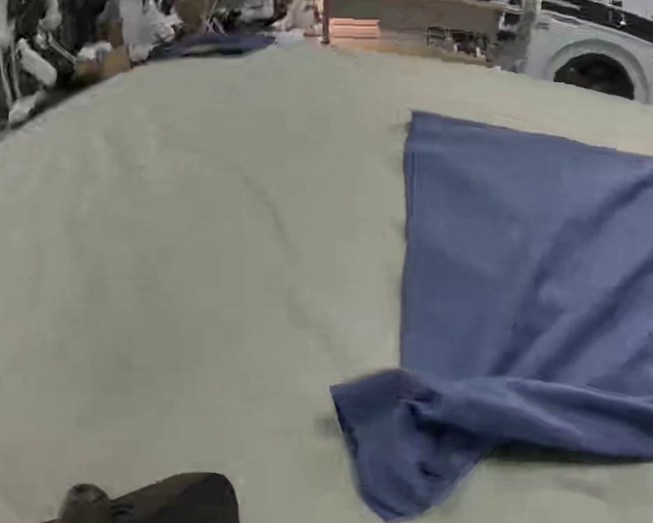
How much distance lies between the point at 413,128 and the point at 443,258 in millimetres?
222

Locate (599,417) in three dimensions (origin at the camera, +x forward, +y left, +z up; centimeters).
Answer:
(13.2, -11.6, -7.0)

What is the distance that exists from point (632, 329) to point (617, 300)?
2.5 centimetres

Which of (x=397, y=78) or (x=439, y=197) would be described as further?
(x=397, y=78)

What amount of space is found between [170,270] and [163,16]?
3.753m

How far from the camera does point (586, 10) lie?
38.09 inches

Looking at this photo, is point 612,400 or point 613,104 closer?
point 612,400

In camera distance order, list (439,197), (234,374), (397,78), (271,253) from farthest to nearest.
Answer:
(397,78) > (439,197) > (271,253) > (234,374)

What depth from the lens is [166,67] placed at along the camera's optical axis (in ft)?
2.575

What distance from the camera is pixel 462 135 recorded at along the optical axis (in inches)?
15.11

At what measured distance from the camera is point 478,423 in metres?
0.139

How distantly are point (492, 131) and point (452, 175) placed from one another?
0.425 ft

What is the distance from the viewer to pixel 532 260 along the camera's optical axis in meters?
0.228

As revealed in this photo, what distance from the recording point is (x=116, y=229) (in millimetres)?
286

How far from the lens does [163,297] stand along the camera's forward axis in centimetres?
22.5

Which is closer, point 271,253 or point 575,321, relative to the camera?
point 575,321

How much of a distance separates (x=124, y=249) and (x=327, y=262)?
0.150m

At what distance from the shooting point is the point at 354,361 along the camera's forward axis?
0.183 metres

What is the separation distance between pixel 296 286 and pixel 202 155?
21.9 cm

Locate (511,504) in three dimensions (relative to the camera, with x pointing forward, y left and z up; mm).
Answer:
(121, -67, -96)

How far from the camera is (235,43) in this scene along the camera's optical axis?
0.859 meters

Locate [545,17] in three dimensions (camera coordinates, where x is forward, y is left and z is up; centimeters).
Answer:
(104.7, -69.2, 88.4)

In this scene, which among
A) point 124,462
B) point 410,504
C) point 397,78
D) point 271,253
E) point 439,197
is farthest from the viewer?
point 397,78
